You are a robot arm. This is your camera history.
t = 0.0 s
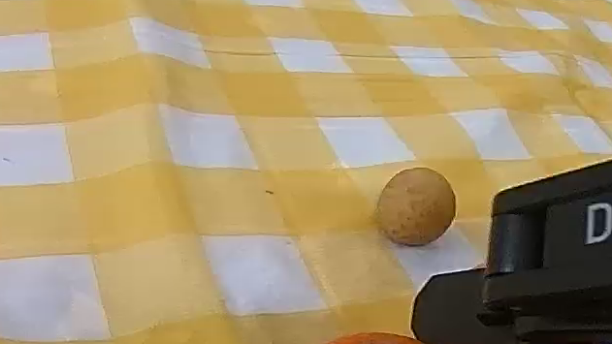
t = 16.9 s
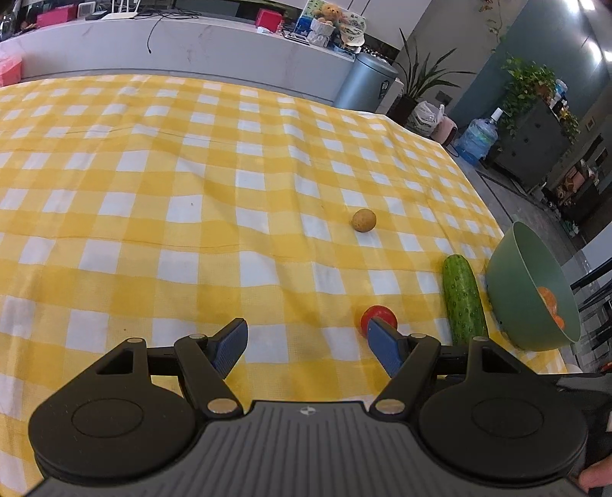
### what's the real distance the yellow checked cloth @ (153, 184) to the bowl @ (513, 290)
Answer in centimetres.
They're about 39.4 centimeters apart.

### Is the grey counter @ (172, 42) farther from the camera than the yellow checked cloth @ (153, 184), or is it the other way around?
Looks like the grey counter.

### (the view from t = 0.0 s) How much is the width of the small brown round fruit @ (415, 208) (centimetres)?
Looks like 2.6 centimeters.

